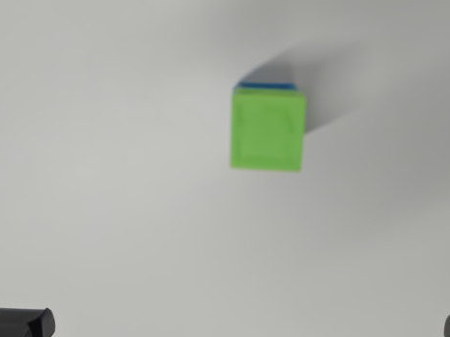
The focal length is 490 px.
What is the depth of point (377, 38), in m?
0.44
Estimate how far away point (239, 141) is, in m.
0.36
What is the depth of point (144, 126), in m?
0.47
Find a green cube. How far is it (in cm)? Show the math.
Position in the image: (267, 122)
Edges: (232, 127), (303, 131)
Apparent size = sqrt((303 - 232)^2 + (131 - 127)^2) = 71 px
Actual size: about 5.2 cm
Depth = focal length * actual size / apparent size = 490 * 5.2 / 71 = 35.9 cm
